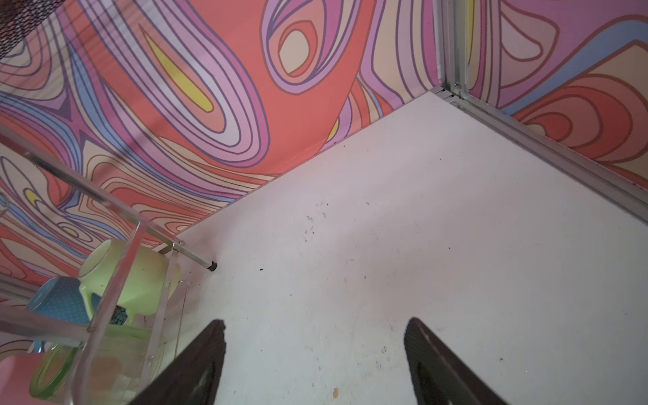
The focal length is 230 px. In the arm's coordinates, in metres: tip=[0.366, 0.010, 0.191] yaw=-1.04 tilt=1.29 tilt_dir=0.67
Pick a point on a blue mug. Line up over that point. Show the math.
Blue mug: at (57, 301)
Where the gripper would land: (395, 392)
Error right in the image ~ -0.399 m
Error up in the image ~ 0.103 m
Image right, in the arm's axes = (cos(yaw), sin(yaw)) = (cos(-1.04), sin(-1.04)) = (0.506, -0.862)
Image up, in the arm's axes = (-sin(yaw), cos(yaw)) = (0.862, 0.506)
Move = error right * image right + error up * image up = -0.399 * (0.506, -0.862) + 0.103 * (0.862, 0.506) = (-0.113, 0.396) m
Goal = tip + move = (0.366, 0.010) + (-0.113, 0.396) = (0.253, 0.406) m
Length of the move = sqrt((-0.113)**2 + 0.396**2) = 0.412 m
Lined up already (within 0.02 m)? 0.412 >= 0.02, so no
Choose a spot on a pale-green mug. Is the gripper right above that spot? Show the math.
Pale-green mug: at (142, 287)
Where the gripper would land: (395, 392)
Error right in the image ~ -0.300 m
Error up in the image ~ 0.119 m
Image right, in the arm's axes = (cos(yaw), sin(yaw)) = (cos(-1.04), sin(-1.04)) = (0.506, -0.862)
Image up, in the arm's axes = (-sin(yaw), cos(yaw)) = (0.862, 0.506)
Move = error right * image right + error up * image up = -0.300 * (0.506, -0.862) + 0.119 * (0.862, 0.506) = (-0.049, 0.319) m
Goal = tip + move = (0.366, 0.010) + (-0.049, 0.319) = (0.317, 0.329) m
Length of the move = sqrt((-0.049)**2 + 0.319**2) = 0.323 m
Lined up (within 0.02 m)? 0.323 >= 0.02, so no
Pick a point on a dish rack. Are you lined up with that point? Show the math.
Dish rack: at (84, 338)
Where the gripper would land: (395, 392)
Error right in the image ~ -0.240 m
Error up in the image ~ 0.035 m
Image right, in the arm's axes = (cos(yaw), sin(yaw)) = (cos(-1.04), sin(-1.04)) = (0.506, -0.862)
Image up, in the arm's axes = (-sin(yaw), cos(yaw)) = (0.862, 0.506)
Move = error right * image right + error up * image up = -0.240 * (0.506, -0.862) + 0.035 * (0.862, 0.506) = (-0.091, 0.225) m
Goal = tip + move = (0.366, 0.010) + (-0.091, 0.225) = (0.275, 0.235) m
Length of the move = sqrt((-0.091)**2 + 0.225**2) = 0.243 m
Lined up (within 0.02 m)? 0.243 >= 0.02, so no
